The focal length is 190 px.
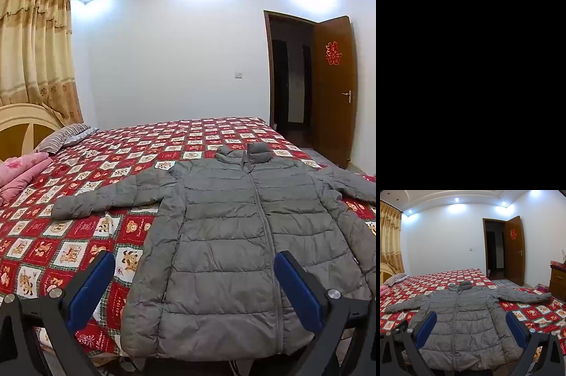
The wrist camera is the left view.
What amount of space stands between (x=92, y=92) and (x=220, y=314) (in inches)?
110.43

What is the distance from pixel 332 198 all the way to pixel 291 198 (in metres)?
0.105

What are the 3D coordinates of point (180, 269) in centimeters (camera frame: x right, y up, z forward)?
(-1.3, -13.2, 29.4)

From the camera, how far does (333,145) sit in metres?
1.957

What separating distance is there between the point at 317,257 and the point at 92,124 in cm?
266.2

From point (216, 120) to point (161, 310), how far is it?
56.95 inches

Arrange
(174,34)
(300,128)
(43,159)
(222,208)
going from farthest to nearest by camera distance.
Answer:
(300,128) → (174,34) → (43,159) → (222,208)

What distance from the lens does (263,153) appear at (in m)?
0.609

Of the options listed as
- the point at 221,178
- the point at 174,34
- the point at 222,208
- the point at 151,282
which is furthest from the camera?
the point at 174,34

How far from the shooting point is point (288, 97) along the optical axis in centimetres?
333.2

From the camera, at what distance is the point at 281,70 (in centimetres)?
299.3

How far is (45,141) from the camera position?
3.961 ft

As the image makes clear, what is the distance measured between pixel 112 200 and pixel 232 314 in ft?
1.271

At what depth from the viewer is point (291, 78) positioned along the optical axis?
3132 millimetres

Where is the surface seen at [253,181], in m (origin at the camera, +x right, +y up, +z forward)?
(0.175, 0.018, 0.500)

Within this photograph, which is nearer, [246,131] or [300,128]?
[246,131]

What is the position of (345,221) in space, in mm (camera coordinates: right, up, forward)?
(309, -63, 281)

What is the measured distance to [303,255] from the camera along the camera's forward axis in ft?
0.912

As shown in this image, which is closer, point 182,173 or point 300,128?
point 182,173

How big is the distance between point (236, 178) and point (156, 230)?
285mm

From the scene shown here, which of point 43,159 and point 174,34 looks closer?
point 43,159

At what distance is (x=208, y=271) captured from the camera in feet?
0.942

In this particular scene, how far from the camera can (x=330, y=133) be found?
1.994 m
